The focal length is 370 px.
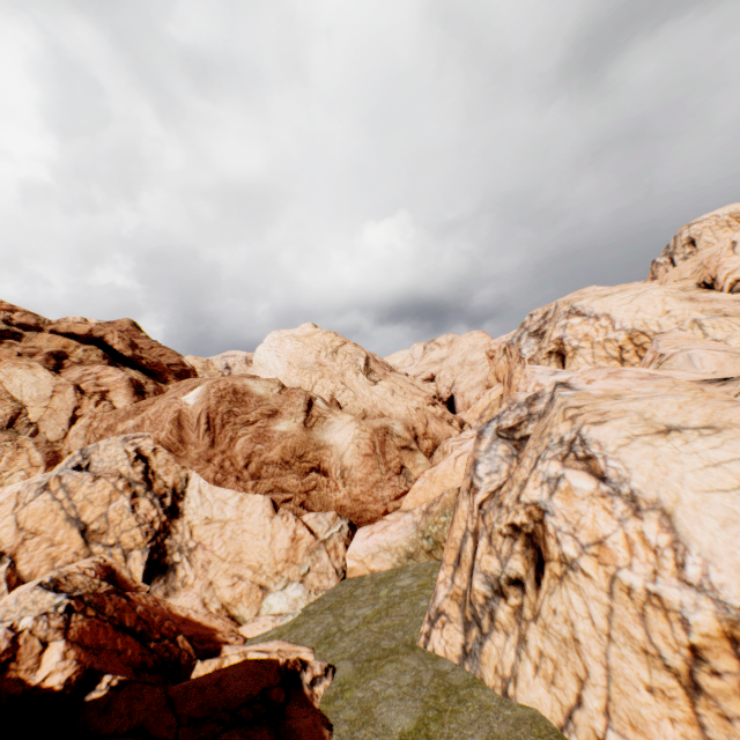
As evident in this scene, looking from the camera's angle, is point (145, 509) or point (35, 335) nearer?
point (145, 509)

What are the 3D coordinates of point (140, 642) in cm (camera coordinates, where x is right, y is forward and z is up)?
(-740, 1194, -879)

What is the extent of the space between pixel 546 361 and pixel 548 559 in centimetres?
2682

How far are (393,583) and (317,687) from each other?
25.3 feet

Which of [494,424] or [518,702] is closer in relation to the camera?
[518,702]

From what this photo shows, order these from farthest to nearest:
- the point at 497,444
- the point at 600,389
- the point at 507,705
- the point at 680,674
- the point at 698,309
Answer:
1. the point at 698,309
2. the point at 497,444
3. the point at 600,389
4. the point at 507,705
5. the point at 680,674

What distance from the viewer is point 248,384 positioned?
26234 millimetres

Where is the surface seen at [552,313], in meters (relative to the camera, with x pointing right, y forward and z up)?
(18.23, 37.03, 5.61)

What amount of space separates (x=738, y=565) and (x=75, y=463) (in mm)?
28132

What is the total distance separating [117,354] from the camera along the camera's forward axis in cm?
3972

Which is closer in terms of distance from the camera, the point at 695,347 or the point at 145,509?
the point at 145,509

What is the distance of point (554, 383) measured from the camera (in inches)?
482

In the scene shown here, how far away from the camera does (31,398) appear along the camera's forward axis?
94.3 ft

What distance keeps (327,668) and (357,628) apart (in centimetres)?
291

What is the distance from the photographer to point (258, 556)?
2028 centimetres

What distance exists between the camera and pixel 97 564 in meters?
17.6

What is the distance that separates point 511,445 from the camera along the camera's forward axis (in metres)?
12.8

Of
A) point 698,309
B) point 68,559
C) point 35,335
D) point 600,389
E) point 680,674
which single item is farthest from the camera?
point 35,335

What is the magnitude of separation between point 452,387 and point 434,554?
2006 inches

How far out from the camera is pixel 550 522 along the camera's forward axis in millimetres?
8562

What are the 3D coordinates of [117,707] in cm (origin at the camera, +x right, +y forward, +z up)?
(-644, 944, -860)

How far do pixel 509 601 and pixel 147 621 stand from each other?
12000 millimetres

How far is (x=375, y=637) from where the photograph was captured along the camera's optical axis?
13.4 meters
